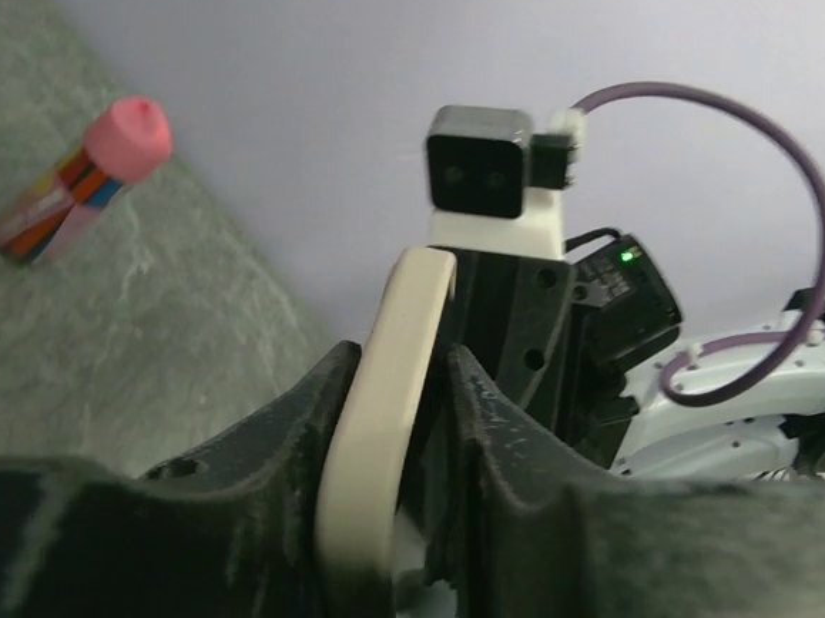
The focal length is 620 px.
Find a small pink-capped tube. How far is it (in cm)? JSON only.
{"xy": [126, 147], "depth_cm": 35.2}
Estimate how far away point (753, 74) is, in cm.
68.8
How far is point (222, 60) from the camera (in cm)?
69.0
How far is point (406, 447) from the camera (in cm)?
9.7
